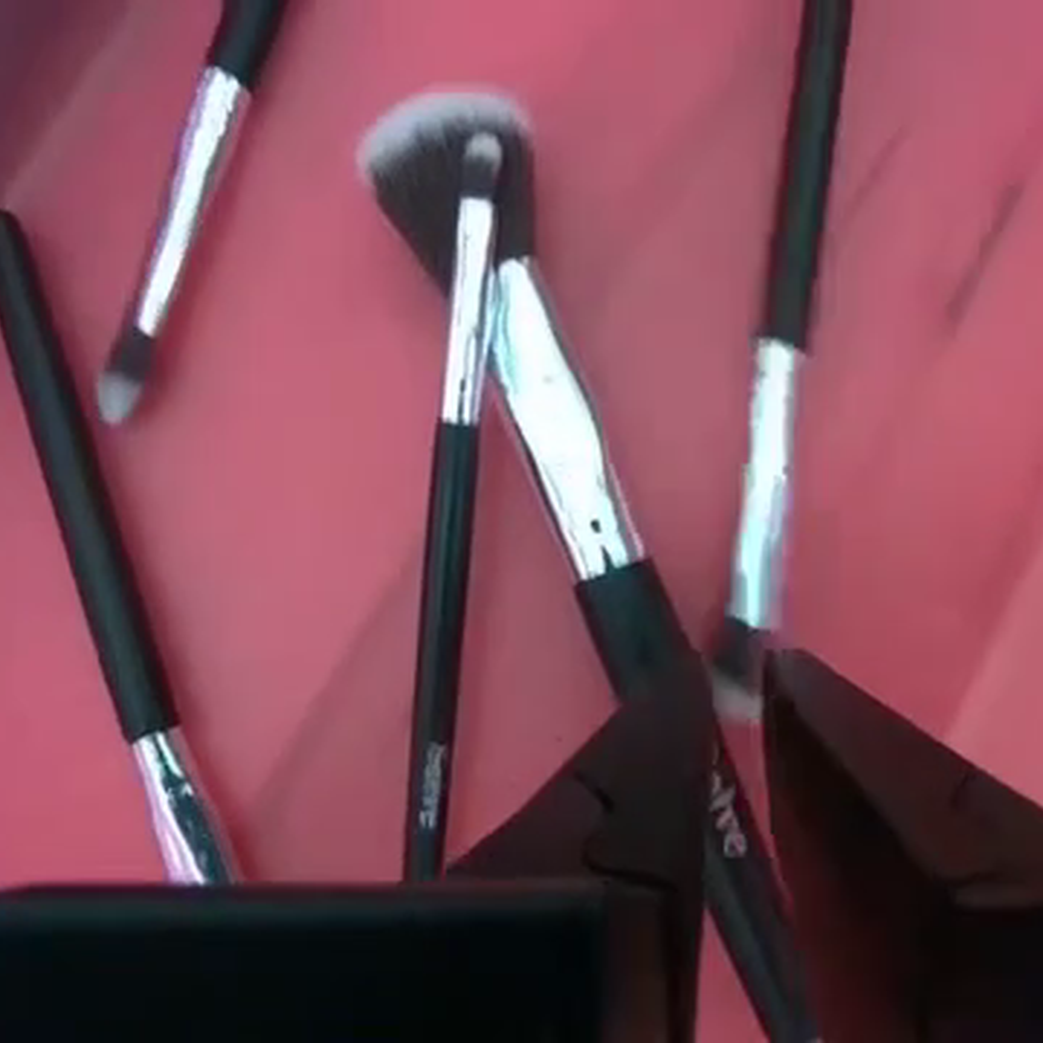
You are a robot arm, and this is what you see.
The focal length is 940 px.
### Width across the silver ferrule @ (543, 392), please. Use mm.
12

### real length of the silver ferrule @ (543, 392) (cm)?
4.7

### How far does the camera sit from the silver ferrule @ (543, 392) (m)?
0.139

